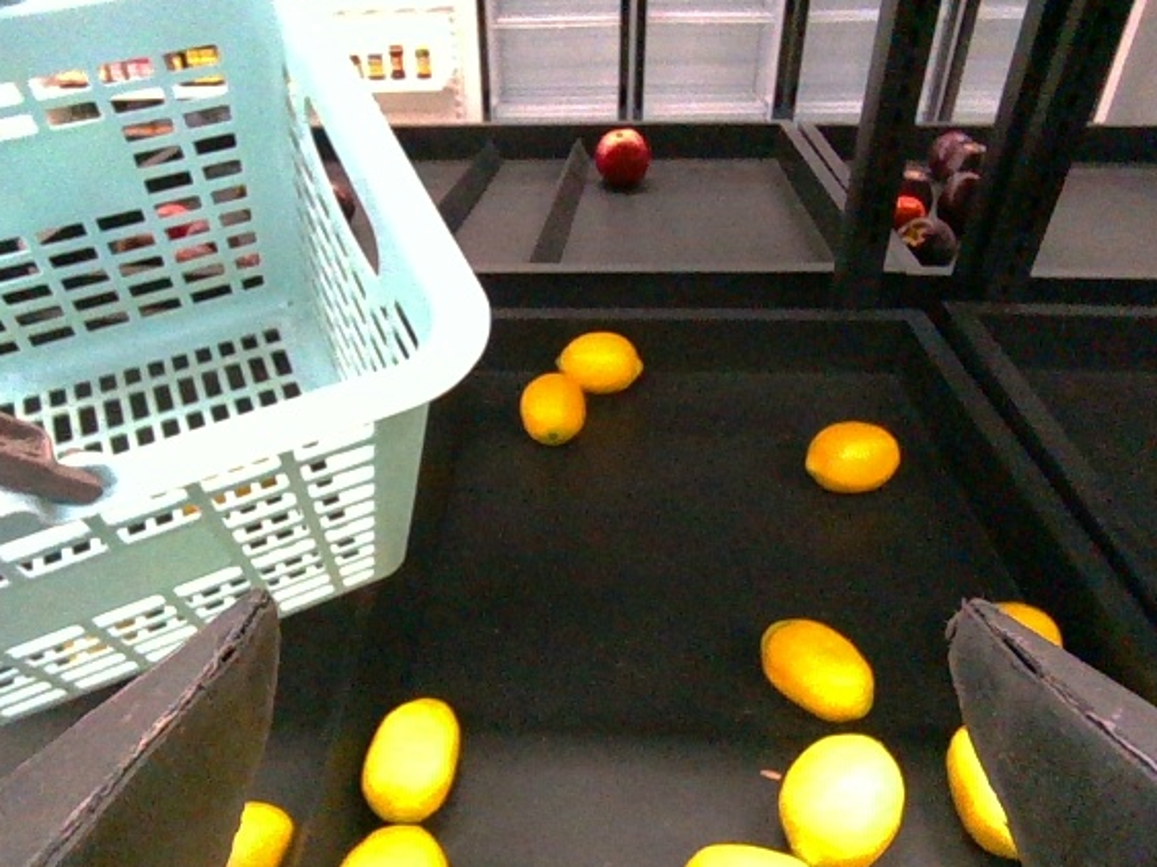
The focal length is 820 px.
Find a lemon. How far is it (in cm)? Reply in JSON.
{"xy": [845, 804], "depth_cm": 46.6}
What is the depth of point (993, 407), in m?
0.81
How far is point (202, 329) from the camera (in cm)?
47.2
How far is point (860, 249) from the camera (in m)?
0.89
